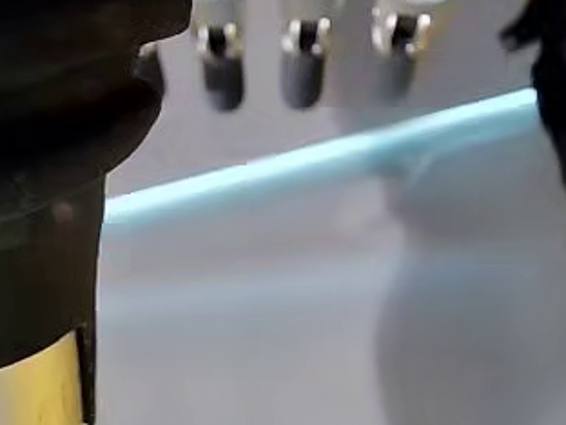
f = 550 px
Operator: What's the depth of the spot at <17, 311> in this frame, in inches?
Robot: 2.6 in
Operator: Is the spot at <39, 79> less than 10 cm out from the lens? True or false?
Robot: true
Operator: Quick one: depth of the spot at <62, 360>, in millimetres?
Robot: 77 mm
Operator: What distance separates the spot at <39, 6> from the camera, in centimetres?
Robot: 5.1 cm
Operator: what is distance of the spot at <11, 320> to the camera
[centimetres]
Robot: 6.7 cm
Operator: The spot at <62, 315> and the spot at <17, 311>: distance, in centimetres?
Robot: 0.7 cm
